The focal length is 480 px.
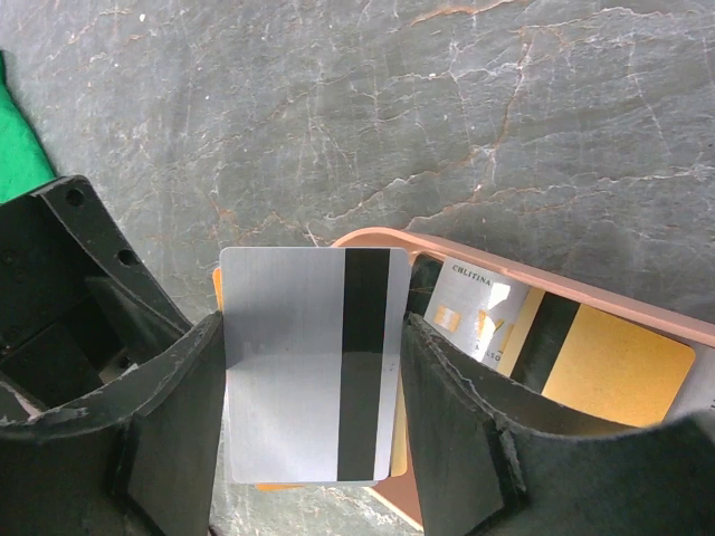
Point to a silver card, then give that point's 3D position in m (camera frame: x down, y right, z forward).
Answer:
(296,357), at (0.028, -0.019, 0.148)

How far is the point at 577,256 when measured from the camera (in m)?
0.188

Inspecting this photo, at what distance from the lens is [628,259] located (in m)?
0.177

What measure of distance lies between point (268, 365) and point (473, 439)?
82 millimetres

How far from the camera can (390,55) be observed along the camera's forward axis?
0.790 ft

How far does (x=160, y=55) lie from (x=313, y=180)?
21.2cm

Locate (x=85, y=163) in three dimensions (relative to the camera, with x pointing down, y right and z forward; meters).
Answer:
(-0.106, -0.275, 0.466)

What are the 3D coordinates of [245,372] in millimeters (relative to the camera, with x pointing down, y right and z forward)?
(32, -35, 148)

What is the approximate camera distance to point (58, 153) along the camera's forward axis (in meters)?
0.512

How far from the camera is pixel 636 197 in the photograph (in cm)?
17.6

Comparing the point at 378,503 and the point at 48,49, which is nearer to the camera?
the point at 378,503

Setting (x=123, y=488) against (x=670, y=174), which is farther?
(x=670, y=174)

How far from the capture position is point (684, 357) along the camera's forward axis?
0.157m

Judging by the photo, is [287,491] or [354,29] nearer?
[354,29]

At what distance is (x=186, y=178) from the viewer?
13.81 inches

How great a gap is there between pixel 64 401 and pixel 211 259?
0.523ft

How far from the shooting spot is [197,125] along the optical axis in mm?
344

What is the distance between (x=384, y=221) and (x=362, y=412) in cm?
11.1
